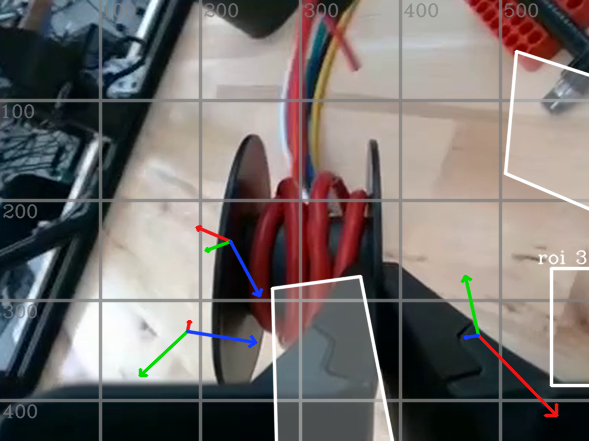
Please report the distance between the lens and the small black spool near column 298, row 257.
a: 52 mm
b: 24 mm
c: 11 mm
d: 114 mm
d
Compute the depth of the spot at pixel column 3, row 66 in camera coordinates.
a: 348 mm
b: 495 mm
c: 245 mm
b
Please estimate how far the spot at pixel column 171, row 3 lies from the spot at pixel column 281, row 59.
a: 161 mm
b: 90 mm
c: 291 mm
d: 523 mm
c
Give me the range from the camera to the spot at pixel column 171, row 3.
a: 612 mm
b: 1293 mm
a
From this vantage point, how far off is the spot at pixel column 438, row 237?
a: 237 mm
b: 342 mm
a
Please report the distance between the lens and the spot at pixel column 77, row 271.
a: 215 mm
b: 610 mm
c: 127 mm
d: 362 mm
b
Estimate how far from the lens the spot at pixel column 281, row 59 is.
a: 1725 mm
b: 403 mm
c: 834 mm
b
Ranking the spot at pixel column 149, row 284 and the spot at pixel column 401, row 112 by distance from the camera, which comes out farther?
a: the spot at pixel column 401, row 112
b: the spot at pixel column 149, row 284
b
